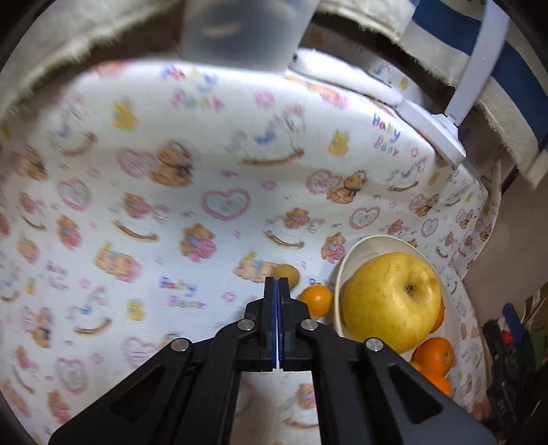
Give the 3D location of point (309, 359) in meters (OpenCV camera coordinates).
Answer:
(0.012, 0.044, 0.061)

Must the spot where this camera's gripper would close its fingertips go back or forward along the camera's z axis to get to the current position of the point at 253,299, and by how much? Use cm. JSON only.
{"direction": "forward", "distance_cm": 3.7}

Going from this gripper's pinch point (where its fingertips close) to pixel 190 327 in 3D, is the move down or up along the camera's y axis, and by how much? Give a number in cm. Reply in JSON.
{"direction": "down", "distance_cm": 3.9}

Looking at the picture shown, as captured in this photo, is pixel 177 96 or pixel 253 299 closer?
pixel 177 96

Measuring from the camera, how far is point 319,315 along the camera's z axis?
15.8 cm

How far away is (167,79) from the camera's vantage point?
3.01 inches

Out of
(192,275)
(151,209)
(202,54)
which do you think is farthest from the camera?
(192,275)

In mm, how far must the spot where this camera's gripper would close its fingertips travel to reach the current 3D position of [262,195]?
63

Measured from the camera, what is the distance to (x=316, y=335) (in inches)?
2.64

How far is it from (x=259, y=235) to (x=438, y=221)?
0.251 metres

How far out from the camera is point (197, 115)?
9.4 cm

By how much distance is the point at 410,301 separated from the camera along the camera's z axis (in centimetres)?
11.7

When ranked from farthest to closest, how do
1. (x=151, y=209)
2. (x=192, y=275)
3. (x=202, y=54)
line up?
(x=192, y=275)
(x=151, y=209)
(x=202, y=54)

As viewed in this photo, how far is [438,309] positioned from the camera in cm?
11.8

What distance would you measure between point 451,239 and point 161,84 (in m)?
0.385

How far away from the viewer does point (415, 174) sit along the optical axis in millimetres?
159

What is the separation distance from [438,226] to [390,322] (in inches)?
8.20

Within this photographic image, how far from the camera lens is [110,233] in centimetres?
14.1

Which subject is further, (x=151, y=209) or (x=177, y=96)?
(x=151, y=209)

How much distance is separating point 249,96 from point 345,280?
16.8 centimetres

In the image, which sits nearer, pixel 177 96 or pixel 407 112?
pixel 177 96

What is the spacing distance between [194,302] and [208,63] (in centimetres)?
16.4

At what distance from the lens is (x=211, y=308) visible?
15.1 centimetres

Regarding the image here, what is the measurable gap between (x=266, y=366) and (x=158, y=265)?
135 millimetres

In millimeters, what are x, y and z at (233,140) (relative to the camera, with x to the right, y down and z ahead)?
(-22, -50, 111)

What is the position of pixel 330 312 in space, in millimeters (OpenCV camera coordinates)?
(53, 76, 175)

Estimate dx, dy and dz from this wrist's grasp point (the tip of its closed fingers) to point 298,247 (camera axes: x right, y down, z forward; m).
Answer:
(0.025, -0.017, 0.067)
